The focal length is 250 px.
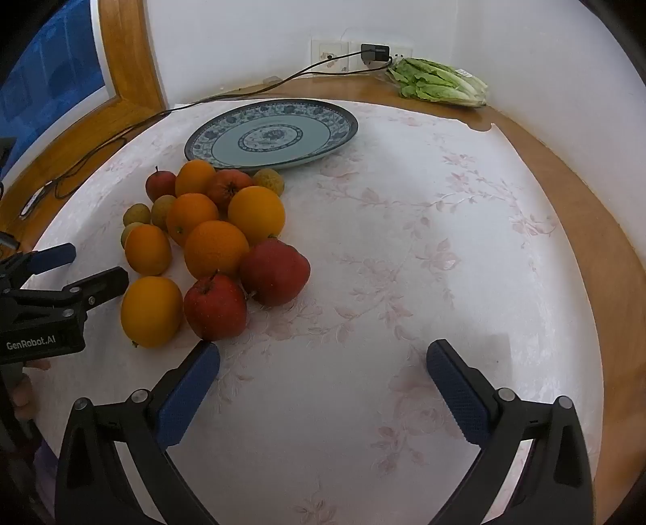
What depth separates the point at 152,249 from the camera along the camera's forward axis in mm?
121

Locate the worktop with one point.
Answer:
(598,226)

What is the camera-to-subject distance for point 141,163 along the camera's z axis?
229 millimetres

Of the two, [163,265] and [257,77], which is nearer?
[163,265]

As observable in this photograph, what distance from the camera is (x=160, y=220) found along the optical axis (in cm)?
14.5

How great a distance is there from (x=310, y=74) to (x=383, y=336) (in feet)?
1.890

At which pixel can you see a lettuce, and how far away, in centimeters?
(440, 83), 32.5 centimeters

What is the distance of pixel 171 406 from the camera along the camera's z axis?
0.200 feet

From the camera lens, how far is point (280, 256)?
0.112m

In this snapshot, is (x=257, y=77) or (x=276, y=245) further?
(x=257, y=77)

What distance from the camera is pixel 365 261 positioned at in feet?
0.472

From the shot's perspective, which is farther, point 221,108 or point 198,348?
point 221,108

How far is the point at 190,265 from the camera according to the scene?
12.0 centimetres

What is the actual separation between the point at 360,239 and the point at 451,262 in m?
0.061

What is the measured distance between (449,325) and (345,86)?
0.462m

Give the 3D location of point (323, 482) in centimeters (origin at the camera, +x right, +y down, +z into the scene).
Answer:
(0.0, 9.1, 7.9)

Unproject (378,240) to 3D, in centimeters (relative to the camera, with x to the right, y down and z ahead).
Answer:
(3.4, -1.9, 15.2)

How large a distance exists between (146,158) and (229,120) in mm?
119

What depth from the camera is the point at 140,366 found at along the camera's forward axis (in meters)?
0.105

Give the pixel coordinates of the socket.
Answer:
(327, 55)
